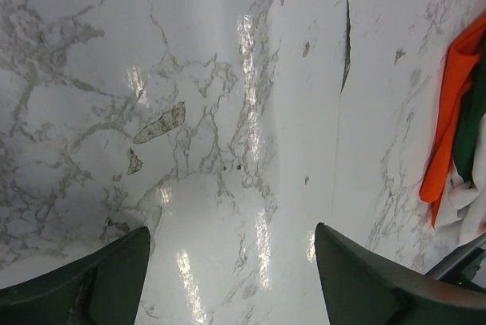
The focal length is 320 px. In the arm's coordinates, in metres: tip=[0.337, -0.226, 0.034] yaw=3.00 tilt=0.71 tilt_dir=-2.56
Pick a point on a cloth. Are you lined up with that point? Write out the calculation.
Cloth: pixel (465, 51)
Spot straight below the gripper: (205, 212)
Gap right in the picture: about 0.218 m
Gap up in the picture: about 0.077 m
Picture right, in the arm's axes = (cos(yaw), sin(yaw)) = (cos(3.00), sin(3.00)) = (-0.990, 0.141)
Picture up, in the arm's axes = (-sin(yaw), cos(yaw)) = (-0.141, -0.990)
Move = gap right * picture right + gap up * picture up = 0.218 * (-0.990, 0.141) + 0.077 * (-0.141, -0.990) = (-0.227, -0.045) m
Target = tip + move = (0.337, -0.226) + (-0.227, -0.045) = (0.110, -0.271) m
Distance to move = sqrt((-0.227)^2 + (-0.045)^2) = 0.231 m
Lined up (within 0.02 m)? 0.231 >= 0.02, so no
